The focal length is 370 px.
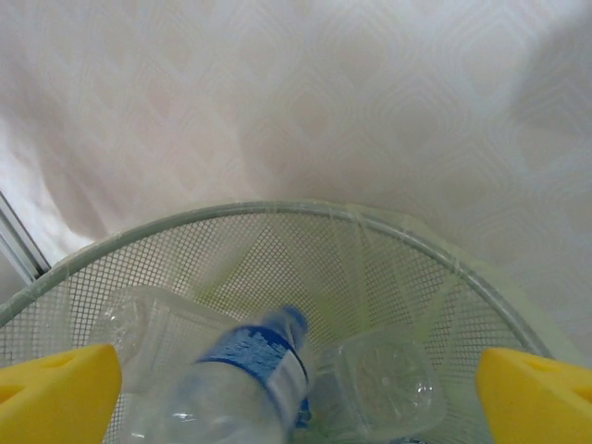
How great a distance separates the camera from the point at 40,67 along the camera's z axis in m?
0.33

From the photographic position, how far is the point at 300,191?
27.1 cm

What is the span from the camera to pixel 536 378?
0.07 m

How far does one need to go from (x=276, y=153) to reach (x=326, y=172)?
39 mm

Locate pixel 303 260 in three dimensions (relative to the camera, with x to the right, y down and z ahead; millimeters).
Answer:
(6, 25, 258)

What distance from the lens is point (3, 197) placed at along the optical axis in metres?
0.57

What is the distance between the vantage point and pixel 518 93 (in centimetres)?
17.1

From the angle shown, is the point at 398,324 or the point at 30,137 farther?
the point at 30,137

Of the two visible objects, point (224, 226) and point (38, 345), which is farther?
point (224, 226)

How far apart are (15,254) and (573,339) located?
0.76 m

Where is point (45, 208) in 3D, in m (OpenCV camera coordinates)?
(-0.357, -0.024, 0.516)

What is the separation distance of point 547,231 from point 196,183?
0.856ft

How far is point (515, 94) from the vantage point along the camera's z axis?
172 millimetres

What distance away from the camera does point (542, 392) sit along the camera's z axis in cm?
7.1

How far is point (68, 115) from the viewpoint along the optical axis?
34.9cm

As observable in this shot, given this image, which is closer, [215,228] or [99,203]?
[215,228]

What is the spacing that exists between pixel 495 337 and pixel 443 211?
85 mm

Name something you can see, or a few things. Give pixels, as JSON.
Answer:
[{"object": "blue label", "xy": [248, 350]}]
